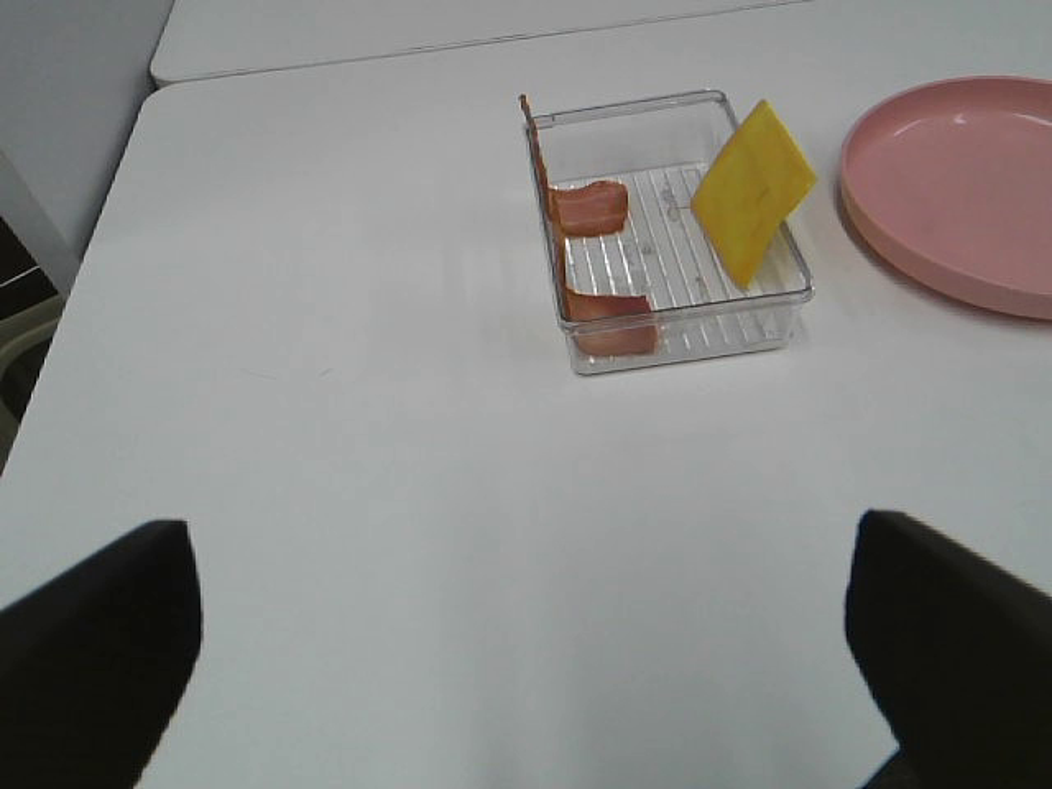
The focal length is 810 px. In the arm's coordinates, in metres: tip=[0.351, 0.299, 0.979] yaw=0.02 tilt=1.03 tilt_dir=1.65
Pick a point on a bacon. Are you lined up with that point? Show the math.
Bacon: pixel (592, 207)
Spot straight below the gripper: below the image
Gap right in the image ≈ 0.029 m
Gap up in the image ≈ 0.360 m
Image right, in the arm's axes = (cos(yaw), sin(yaw)) = (cos(0.02), sin(0.02)) = (1.000, 0.020)
Image up, in the arm's axes = (-sin(yaw), cos(yaw)) = (-0.020, 1.000)
Move = gap right · image right + gap up · image up = 0.029 · (1.000, 0.020) + 0.360 · (-0.020, 1.000) = (0.022, 0.361) m
Target = tip + move = (0.351, 0.299) + (0.022, 0.361) = (0.373, 0.660) m
Length of the move = √(0.022² + 0.361²) = 0.362 m
Lined up (within 0.02 m)? 0.362 ≥ 0.02, so no
